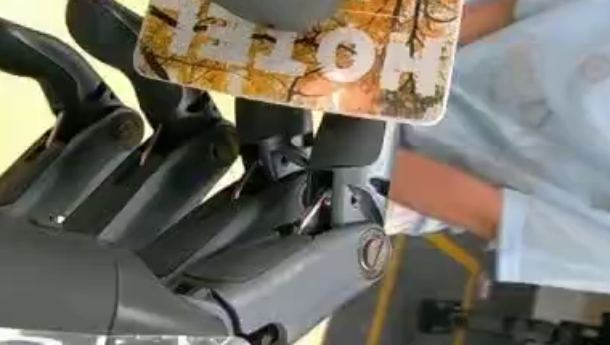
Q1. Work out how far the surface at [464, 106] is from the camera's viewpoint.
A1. 851 millimeters

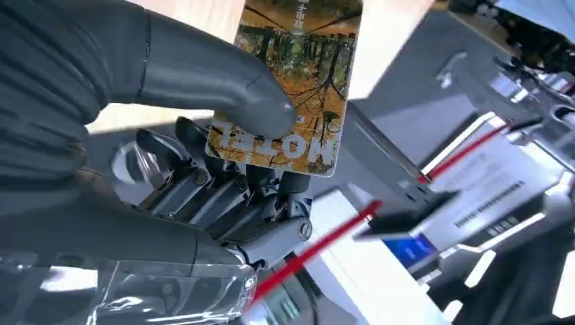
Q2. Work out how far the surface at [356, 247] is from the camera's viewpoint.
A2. 3533 millimeters

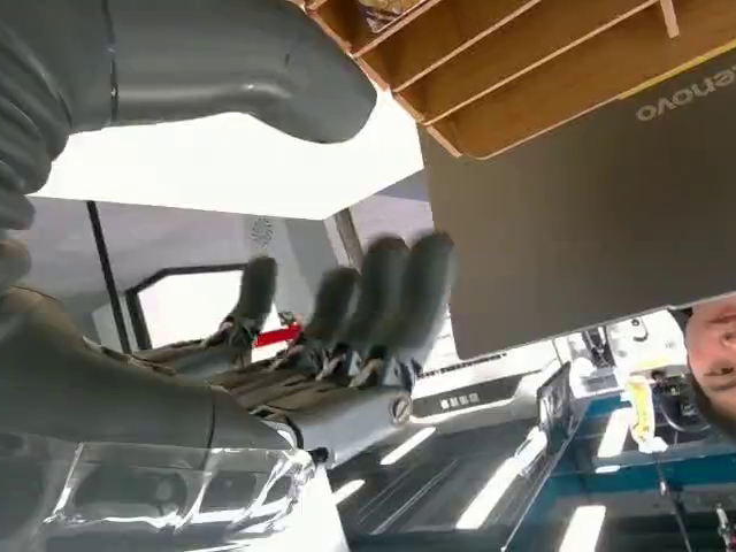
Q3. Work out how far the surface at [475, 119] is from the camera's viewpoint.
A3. 246 millimeters

